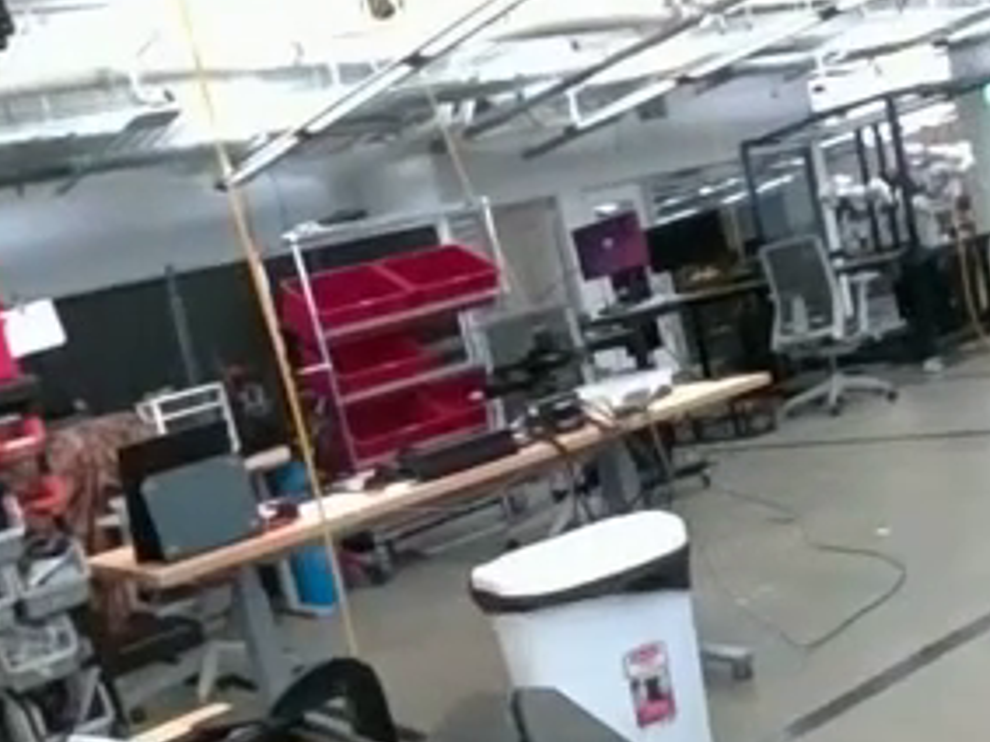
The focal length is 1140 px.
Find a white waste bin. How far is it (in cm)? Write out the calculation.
Location: (585, 596)
Endpoints: (513, 675), (697, 652)
Apparent size = √((697 − 513)² + (675 − 652)²) = 185 px
Real size ≈ 38.1 cm
Depth = focal length × real size ÷ apparent size = 1140 × 38.1 ÷ 185 = 234.8 cm
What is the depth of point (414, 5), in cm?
510.4
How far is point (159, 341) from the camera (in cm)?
510.5
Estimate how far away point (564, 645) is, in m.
2.20
